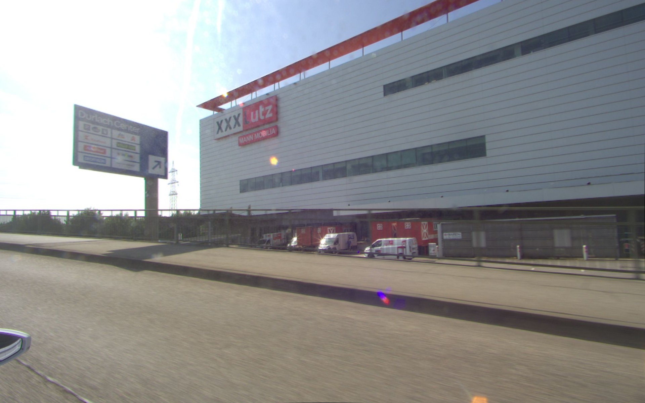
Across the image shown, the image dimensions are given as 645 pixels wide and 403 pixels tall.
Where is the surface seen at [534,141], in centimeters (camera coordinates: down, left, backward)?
(-680, -2286, -3553)

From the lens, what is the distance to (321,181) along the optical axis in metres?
52.5

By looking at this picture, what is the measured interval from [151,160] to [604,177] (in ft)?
128

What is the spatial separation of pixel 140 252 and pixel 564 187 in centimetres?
3882

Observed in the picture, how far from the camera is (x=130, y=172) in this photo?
1251cm

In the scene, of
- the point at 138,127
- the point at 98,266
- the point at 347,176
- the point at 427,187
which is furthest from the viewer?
the point at 347,176

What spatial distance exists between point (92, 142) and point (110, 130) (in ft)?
2.64

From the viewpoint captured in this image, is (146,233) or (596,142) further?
(596,142)

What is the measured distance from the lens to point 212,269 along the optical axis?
6898 mm

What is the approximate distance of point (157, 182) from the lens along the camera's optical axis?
13577mm

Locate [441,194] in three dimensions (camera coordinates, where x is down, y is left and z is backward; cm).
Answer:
(-155, -1479, -4123)

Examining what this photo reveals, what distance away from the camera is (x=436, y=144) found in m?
41.8

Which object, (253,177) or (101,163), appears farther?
(253,177)

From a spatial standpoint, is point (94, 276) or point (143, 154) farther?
point (143, 154)

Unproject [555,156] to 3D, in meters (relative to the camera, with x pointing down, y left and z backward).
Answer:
(-5.12, -24.22, -34.39)

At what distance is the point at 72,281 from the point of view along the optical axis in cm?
668

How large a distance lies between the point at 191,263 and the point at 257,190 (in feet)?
179

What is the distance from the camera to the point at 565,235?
2438 centimetres

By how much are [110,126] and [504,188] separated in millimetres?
37733

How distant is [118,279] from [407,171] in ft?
133

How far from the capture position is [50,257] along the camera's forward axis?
10.2 meters

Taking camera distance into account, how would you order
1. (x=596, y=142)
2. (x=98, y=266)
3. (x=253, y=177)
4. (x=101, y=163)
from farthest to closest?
1. (x=253, y=177)
2. (x=596, y=142)
3. (x=101, y=163)
4. (x=98, y=266)

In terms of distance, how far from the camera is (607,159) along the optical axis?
3192 centimetres
